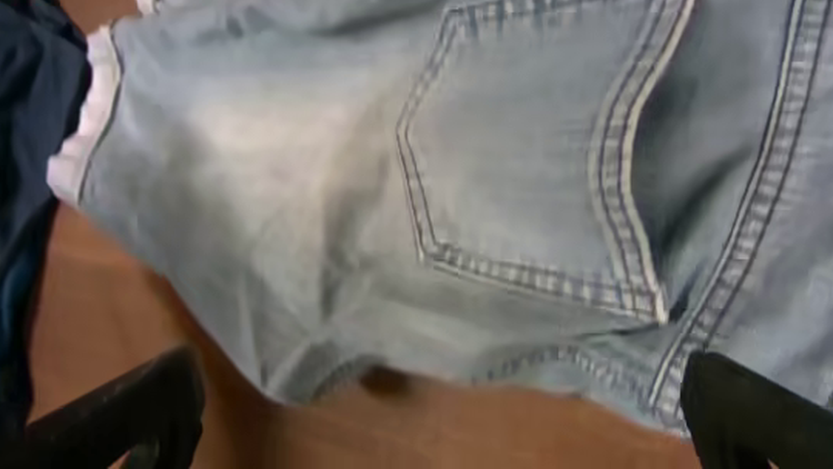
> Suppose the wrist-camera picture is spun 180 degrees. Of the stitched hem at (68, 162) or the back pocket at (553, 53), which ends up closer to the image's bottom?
the back pocket
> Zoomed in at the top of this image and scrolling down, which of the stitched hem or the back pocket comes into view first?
the back pocket
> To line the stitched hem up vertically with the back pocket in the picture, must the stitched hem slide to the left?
no
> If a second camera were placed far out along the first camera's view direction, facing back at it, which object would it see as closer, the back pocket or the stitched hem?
the stitched hem
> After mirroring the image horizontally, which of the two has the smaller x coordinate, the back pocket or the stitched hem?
the back pocket
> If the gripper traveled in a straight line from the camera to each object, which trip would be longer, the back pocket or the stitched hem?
the stitched hem
